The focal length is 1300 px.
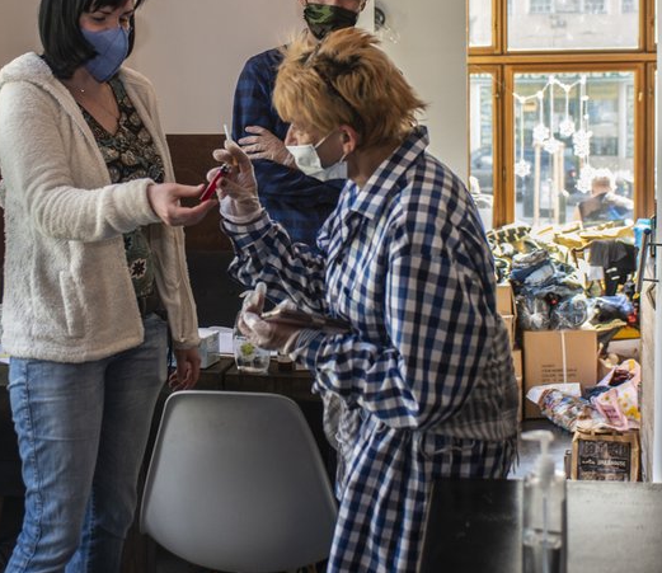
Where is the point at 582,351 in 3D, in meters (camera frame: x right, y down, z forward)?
(1.15, 0.29, 5.95)

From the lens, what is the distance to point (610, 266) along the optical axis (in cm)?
680

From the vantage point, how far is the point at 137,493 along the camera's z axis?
345cm

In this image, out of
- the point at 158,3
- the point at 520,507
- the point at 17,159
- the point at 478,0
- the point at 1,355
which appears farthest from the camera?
the point at 478,0

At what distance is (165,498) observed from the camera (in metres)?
2.83

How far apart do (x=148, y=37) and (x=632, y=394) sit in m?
2.24

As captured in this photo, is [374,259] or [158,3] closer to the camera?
[374,259]

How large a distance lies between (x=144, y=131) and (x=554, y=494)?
157 centimetres

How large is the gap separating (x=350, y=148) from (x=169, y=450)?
857 mm

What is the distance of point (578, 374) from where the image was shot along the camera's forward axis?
5.96m

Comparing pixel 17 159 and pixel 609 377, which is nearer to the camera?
pixel 17 159

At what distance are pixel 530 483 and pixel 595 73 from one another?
6304 millimetres

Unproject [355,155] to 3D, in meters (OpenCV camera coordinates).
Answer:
(0.04, -0.23, 2.30)

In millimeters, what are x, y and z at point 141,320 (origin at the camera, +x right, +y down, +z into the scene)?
(-414, 74, 2881)

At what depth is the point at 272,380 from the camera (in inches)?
133

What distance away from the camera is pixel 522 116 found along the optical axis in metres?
7.87

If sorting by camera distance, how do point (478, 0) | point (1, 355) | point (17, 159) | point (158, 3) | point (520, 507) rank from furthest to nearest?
point (478, 0) → point (158, 3) → point (1, 355) → point (17, 159) → point (520, 507)

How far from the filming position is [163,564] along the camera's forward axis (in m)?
4.04

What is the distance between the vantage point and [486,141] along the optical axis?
7.87 m

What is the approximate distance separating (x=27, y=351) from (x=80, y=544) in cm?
52

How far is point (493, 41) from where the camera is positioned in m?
7.79

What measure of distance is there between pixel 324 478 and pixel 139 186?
707 millimetres
